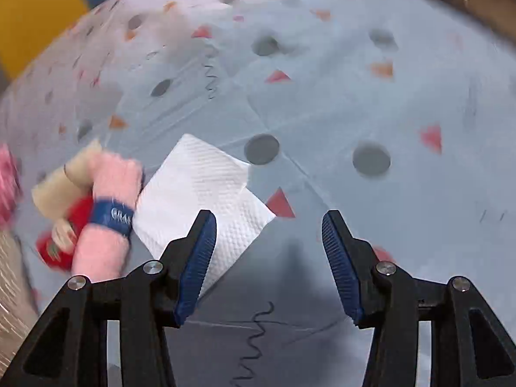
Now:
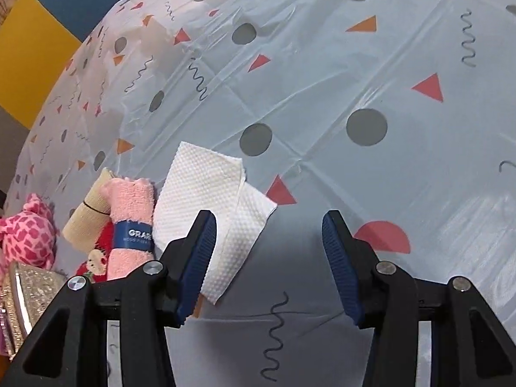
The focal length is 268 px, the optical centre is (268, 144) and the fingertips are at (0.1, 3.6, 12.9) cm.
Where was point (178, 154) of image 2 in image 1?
[179, 145]
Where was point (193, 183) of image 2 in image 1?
[191, 178]
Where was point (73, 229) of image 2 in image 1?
[45, 195]
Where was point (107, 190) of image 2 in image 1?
[93, 163]
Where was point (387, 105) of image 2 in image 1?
[392, 144]
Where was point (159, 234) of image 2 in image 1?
[142, 221]
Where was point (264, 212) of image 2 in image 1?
[262, 220]
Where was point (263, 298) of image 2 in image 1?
[247, 305]
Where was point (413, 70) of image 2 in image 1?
[420, 118]
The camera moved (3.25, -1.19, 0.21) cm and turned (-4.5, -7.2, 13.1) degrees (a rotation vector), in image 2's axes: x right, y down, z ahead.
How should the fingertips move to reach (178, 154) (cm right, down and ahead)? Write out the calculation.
Match in image 1: (179, 145)
Lens distortion: small
Corrected for the turn = (179, 145) rotated by (4.5, 7.2, -13.1) degrees = (215, 140)
Shift in x = 215 - 178 = 37 px
Pixels from centre = 215 - 268 = -53 px
Depth = (focal length · move right - pixels from centre · move ahead) / shift = (268 · 3.25 - (-53) · 0.21) / 37 = (871 - (-11.13)) / 37 = 882.13 / 37 = 23.8 cm
Right of the camera ≈ -8.4 cm
Down from the camera ≈ 0.9 cm
From the fingertips = (right, down, depth) - fingertips = (-8.4, 0.9, 23.8) - (0.1, 3.6, 12.9) = (-8.5, -2.7, 10.9) cm
Would closing now pinch that exact spot? no
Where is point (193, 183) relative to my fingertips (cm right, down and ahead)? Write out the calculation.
Match in image 1: (191, 178)
Lens distortion: small
Corrected for the turn = (191, 178) rotated by (4.5, 7.2, -13.1) degrees = (234, 169)
Shift in x = 234 - 193 = 41 px
Pixels from centre = 234 - 268 = -34 px
Depth = (focal length · move right - pixels from centre · move ahead) / shift = (268 · 3.25 - (-34) · 0.21) / 41 = (871 - (-7.14)) / 41 = 878.14 / 41 = 21.4 cm
Right of the camera ≈ -6.2 cm
Down from the camera ≈ 3.2 cm
From the fingertips = (right, down, depth) - fingertips = (-6.2, 3.2, 21.4) - (0.1, 3.6, 12.9) = (-6.3, -0.4, 8.5) cm
Would closing now pinch that exact spot? no
